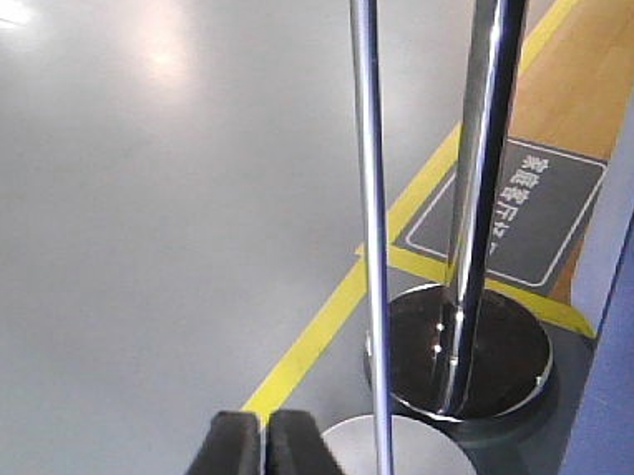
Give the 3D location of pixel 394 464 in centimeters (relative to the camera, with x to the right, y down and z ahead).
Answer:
(9.8, 28.5, 102.9)

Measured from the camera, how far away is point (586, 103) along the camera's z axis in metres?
1.965

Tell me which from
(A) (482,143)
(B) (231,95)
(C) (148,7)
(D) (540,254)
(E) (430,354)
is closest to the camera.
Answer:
(A) (482,143)

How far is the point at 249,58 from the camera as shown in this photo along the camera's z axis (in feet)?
7.228

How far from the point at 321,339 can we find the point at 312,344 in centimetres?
1.8

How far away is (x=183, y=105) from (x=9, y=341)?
0.818 meters

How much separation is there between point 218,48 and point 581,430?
1.806m

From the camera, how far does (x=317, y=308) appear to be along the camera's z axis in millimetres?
1453

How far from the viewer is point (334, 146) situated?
184.1cm

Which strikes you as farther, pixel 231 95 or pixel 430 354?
pixel 231 95

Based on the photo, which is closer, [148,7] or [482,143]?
[482,143]

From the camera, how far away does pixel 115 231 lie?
1680 millimetres

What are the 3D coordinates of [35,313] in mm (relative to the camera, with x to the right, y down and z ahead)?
(-529, 143, 1515)

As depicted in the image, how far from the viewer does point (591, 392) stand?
2.055 ft

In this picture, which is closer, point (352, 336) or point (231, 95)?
point (352, 336)

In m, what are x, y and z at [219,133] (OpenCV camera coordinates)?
(-0.227, -0.246, 1.932)

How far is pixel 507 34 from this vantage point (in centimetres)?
92.3

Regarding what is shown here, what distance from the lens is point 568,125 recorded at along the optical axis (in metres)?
1.908

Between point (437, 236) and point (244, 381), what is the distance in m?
0.506

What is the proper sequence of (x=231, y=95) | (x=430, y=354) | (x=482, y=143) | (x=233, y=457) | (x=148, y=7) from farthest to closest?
(x=148, y=7) → (x=231, y=95) → (x=430, y=354) → (x=482, y=143) → (x=233, y=457)

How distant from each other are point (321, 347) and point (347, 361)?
54 millimetres

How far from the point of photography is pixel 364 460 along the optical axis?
44.79 inches

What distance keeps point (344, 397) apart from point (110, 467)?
1.242ft
